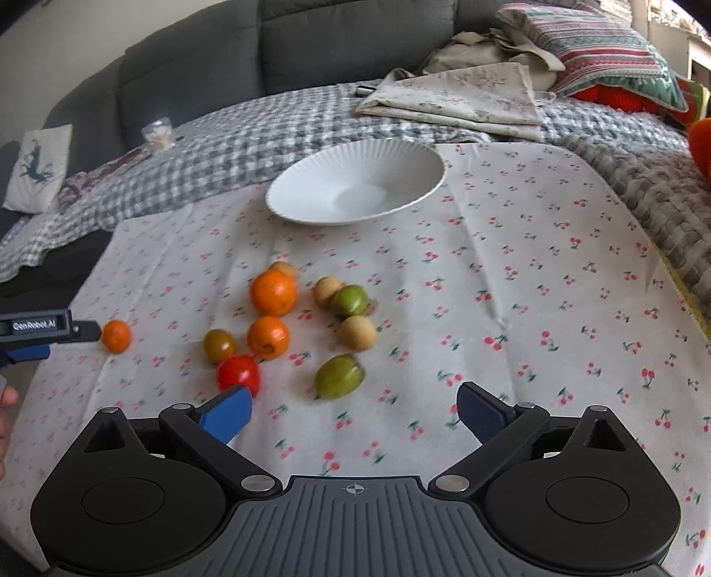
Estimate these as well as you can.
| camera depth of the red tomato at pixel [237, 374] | 22.5cm. |
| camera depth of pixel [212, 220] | 44.6cm. |
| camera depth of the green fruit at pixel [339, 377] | 22.0cm. |
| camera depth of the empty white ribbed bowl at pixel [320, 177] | 42.7cm. |
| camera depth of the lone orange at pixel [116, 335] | 29.1cm. |
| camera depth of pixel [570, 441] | 6.3cm. |
